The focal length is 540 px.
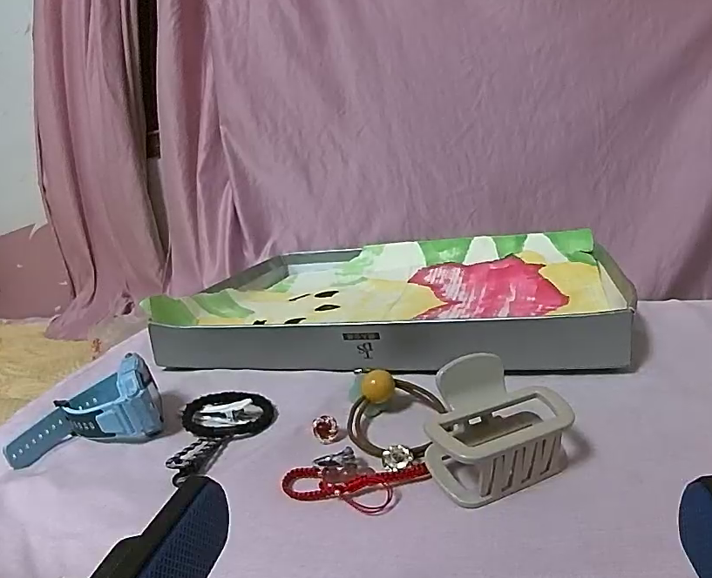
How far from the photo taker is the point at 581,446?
0.733 feet

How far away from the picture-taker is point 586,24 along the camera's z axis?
3.195 ft

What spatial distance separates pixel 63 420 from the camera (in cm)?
29.8

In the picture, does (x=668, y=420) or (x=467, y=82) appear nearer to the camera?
(x=668, y=420)

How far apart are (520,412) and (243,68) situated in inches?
44.92

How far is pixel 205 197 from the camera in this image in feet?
3.929

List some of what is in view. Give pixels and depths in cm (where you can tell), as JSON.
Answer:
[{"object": "red cord bracelet", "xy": [349, 483]}, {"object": "shallow grey tray", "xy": [393, 346], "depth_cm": 31.8}, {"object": "bead hair tie", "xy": [389, 407]}, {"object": "red gem", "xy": [325, 429], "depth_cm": 26.8}, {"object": "blue watch", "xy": [97, 416], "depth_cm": 28.0}, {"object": "black braided band", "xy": [227, 418]}]

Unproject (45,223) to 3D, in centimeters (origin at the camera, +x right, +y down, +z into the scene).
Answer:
(-119.2, -26.4, 178.8)

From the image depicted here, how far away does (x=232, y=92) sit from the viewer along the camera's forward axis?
1171mm

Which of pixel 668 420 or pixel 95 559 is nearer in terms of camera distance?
pixel 95 559

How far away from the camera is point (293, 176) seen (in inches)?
46.09

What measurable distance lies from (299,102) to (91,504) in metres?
1.063

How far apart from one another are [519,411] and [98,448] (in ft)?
0.790

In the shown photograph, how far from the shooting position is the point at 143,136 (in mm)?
1493

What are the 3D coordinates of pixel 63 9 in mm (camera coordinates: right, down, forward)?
(-1064, -977, 1487)

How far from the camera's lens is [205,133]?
47.42 inches

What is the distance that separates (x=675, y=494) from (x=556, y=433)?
58 millimetres
